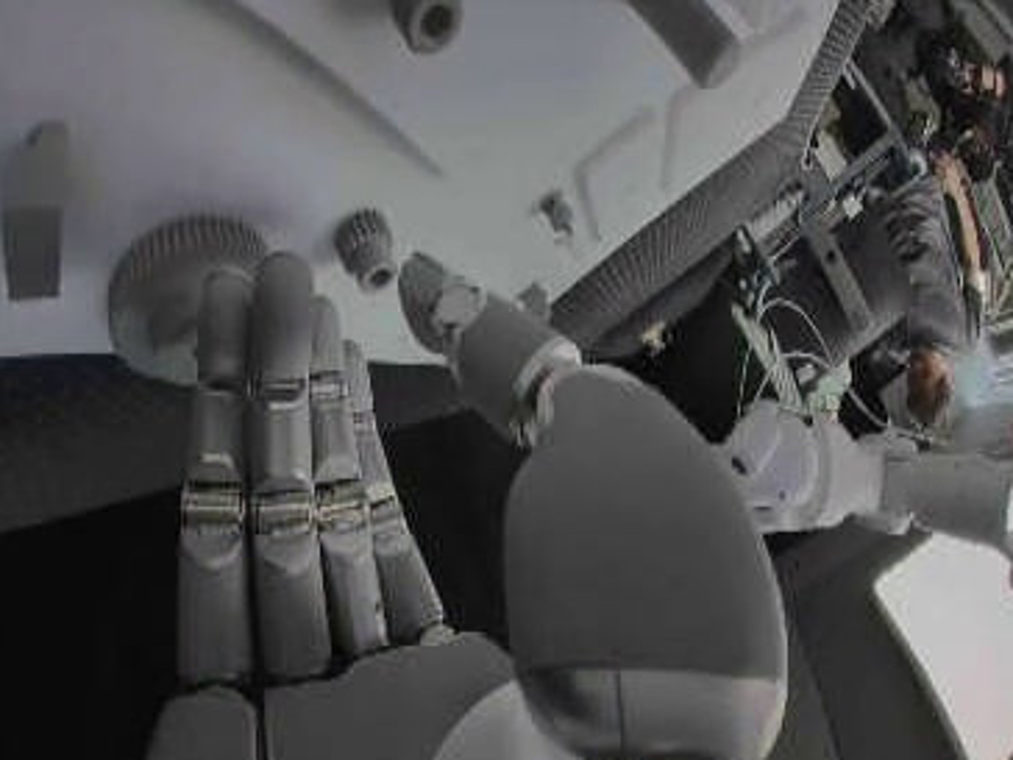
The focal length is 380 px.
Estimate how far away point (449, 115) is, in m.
0.10
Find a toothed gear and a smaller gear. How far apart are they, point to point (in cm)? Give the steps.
Toothed gear: pixel (160, 268), depth ≈ 8.4 cm
Smaller gear: pixel (368, 243), depth ≈ 12.9 cm
Offset across the image ≈ 5.5 cm
Depth offset = 12.9 − 8.4 = 4.5 cm
Straight-line distance = √(offset across the image² + depth offset²) = √(5.5² + 4.5²) = 7.1 cm
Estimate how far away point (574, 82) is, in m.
0.11
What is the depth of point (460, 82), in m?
0.09
